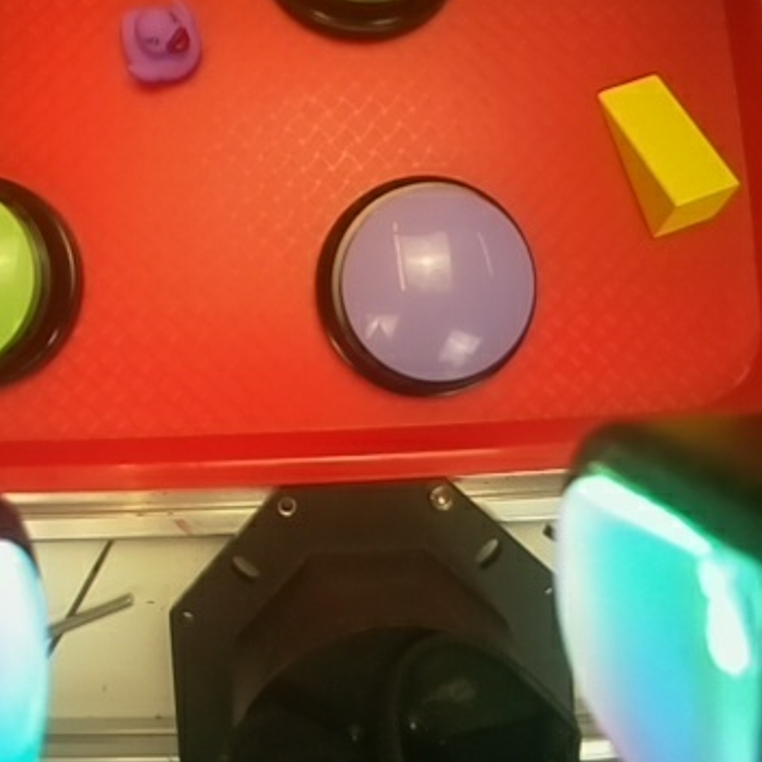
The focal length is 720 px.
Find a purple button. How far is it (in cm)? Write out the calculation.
Position in the image: (428, 281)
Opposite edges: (432, 179), (432, 394)
Size in the image = 394 - 179 = 215 px
Real size ≈ 8.3 cm
Depth = focal length · real size / size in the image = 720 · 8.3 / 215 = 27.8 cm
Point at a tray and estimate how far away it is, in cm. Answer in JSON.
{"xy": [302, 430], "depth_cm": 29.4}
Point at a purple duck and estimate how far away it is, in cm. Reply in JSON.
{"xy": [161, 44], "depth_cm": 29.4}
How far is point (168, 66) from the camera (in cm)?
29.8
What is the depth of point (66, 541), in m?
0.303
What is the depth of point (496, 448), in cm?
28.2
